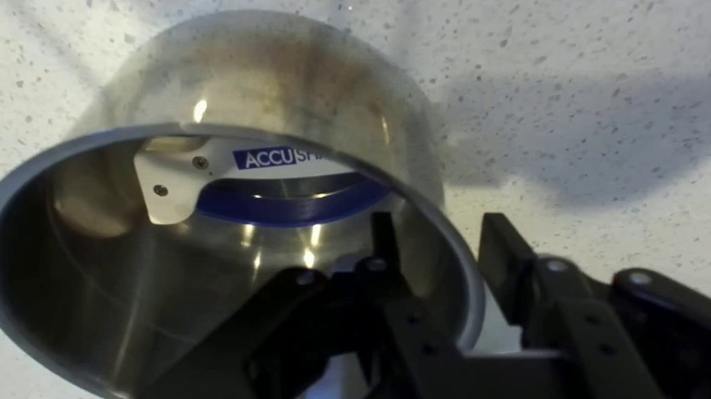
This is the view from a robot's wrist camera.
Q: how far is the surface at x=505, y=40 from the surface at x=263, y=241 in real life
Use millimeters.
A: 160
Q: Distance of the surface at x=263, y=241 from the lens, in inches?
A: 10.5
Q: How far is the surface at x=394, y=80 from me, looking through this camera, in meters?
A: 0.222
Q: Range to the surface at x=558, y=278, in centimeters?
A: 12.2
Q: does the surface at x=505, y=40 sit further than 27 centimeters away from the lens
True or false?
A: False
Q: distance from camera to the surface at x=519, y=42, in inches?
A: 8.3
